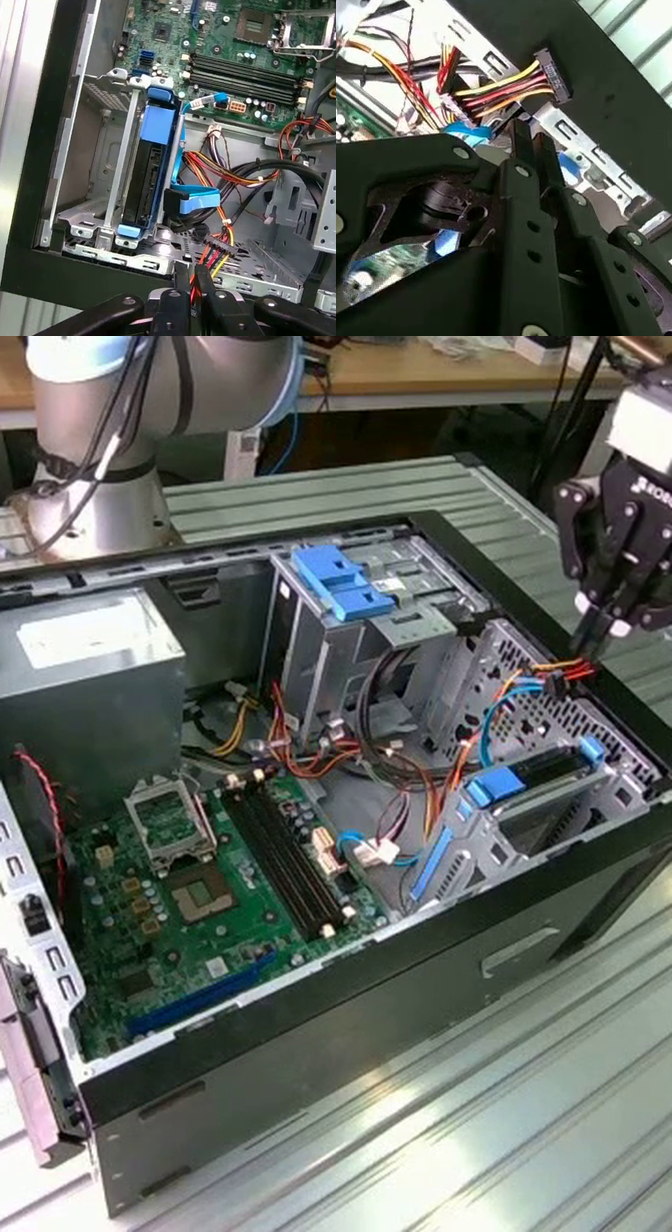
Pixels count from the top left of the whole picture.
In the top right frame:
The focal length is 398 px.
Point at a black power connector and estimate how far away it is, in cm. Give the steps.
Pixel: (551, 75)
Opposite edges: (540, 49), (565, 102)
Apparent size = √((565 - 540)² + (102 - 49)²) = 59 px
Physical size ≈ 2.4 cm
Distance = focal length × physical size / apparent size = 398 × 2.4 / 59 = 16.2 cm
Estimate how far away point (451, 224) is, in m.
0.11
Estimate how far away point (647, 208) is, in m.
0.22
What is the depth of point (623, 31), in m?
0.34
